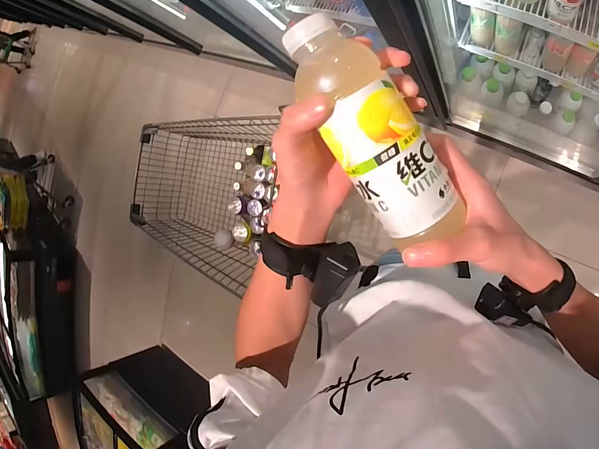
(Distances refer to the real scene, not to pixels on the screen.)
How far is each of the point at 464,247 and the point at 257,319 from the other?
0.235 m

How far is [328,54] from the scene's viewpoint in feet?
0.726

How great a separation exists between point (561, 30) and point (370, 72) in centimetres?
60.2

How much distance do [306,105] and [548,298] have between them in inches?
10.35

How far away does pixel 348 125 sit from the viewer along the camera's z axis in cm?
22.8

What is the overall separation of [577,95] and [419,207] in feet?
3.232

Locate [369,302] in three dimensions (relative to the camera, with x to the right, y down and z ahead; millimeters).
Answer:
(85, 100, 438)

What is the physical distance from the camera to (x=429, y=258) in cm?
23.9

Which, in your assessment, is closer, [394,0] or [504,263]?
[504,263]

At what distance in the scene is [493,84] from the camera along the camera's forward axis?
2.967 ft

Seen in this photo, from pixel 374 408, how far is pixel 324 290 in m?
0.140

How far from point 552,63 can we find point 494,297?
756 mm

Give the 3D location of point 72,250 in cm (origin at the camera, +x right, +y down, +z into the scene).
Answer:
(-207.4, 28.0, 272.4)

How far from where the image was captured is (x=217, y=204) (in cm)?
138.9

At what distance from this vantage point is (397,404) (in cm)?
21.7

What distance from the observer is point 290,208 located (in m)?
0.307

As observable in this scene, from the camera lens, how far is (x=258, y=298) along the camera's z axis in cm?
37.0

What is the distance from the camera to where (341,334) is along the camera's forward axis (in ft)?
1.441

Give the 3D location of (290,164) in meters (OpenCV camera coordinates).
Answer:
(-0.007, -0.045, 0.268)
